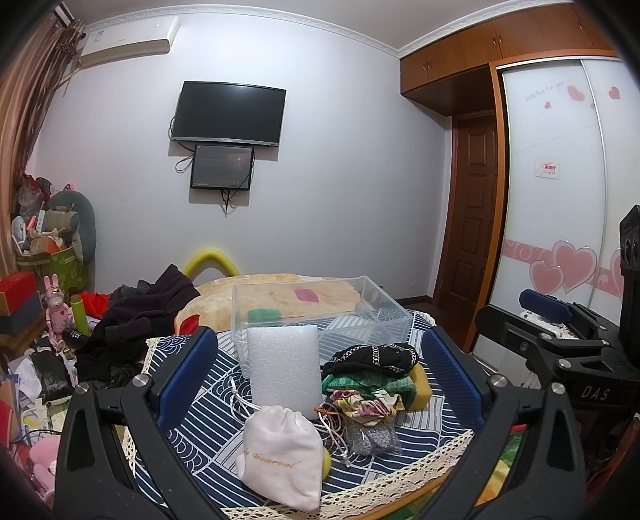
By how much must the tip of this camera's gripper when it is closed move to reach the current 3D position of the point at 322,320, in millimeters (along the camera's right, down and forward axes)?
(3, 80, 319)

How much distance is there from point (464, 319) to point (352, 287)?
2011 millimetres

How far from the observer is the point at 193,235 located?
1453 millimetres

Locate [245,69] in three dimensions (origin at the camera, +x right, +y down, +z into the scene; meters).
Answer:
(-0.525, -1.316, 1.275)

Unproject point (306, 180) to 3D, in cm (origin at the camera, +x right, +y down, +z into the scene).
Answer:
(-10.0, -54.5, 165.5)

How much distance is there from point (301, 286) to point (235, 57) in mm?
1753

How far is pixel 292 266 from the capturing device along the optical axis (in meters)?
1.78

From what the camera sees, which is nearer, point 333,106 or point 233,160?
point 233,160

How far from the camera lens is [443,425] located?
22.5 centimetres

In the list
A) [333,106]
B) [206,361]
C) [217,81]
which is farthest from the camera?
[333,106]

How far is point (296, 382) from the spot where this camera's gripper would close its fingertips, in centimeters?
14.2

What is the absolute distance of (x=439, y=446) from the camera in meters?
0.19

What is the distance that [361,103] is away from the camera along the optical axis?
5.421 ft

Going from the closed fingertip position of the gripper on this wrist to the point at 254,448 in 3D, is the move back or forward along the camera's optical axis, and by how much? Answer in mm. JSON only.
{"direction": "forward", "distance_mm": 30}

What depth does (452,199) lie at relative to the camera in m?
2.08

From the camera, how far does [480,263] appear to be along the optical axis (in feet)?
5.90

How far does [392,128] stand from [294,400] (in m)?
2.11

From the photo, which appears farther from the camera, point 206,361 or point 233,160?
point 233,160

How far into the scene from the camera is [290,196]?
1.64m

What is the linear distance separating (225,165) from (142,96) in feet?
2.81

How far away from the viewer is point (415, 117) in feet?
6.11

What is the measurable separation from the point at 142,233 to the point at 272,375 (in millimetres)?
1575

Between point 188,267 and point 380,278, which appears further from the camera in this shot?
point 380,278

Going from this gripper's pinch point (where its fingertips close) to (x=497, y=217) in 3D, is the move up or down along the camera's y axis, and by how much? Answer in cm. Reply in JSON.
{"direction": "up", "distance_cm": 27.0}

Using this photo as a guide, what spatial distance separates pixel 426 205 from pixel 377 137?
0.80 m

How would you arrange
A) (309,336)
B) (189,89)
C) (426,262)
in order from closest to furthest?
(309,336)
(189,89)
(426,262)

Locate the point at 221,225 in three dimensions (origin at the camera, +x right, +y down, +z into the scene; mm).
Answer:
(-647, -222, 1513)
